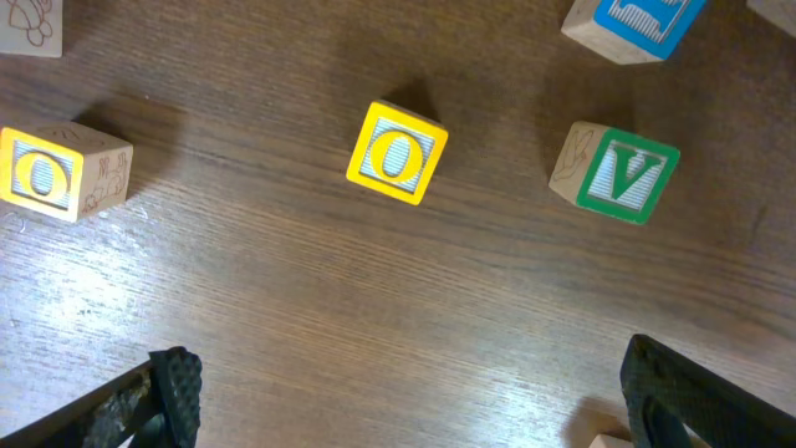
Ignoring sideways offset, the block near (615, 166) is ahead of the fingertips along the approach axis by 0.07 m.
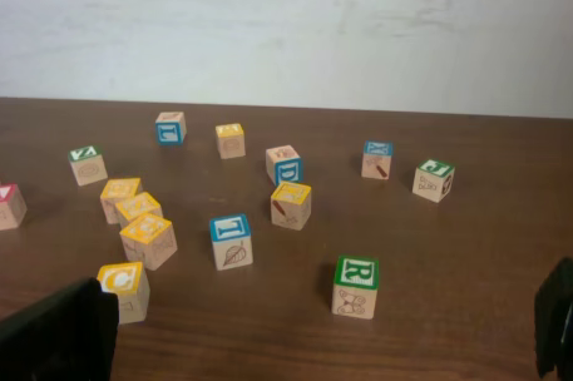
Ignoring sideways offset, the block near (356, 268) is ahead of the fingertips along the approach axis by 0.16 m.
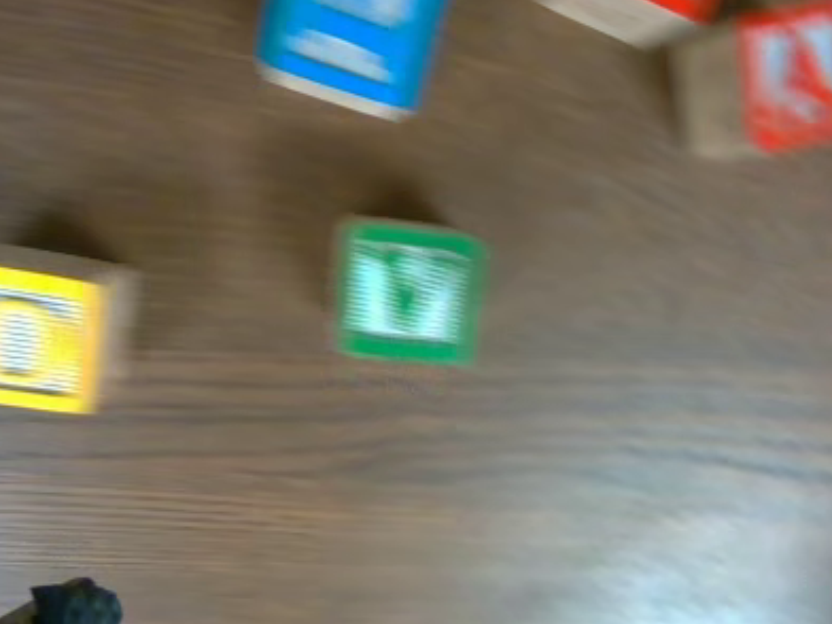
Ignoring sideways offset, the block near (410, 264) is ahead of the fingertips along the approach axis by 0.08 m.
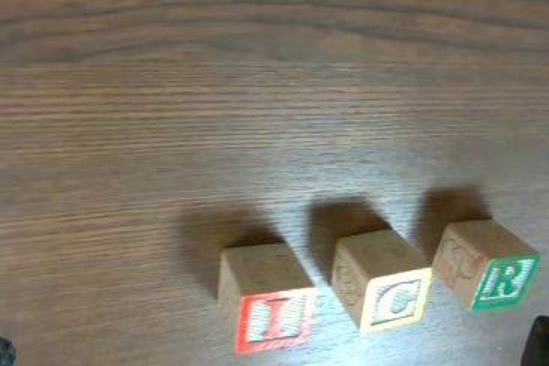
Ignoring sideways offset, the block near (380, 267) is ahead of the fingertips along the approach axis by 0.09 m.
